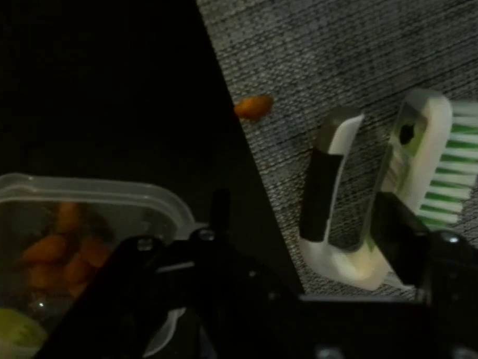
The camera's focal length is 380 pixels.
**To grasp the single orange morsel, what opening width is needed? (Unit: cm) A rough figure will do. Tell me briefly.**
Around 1 cm, I'd say.

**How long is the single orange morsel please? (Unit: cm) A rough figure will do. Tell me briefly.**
Probably 2 cm.

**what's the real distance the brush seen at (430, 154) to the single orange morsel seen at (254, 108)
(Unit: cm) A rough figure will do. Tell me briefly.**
~8 cm

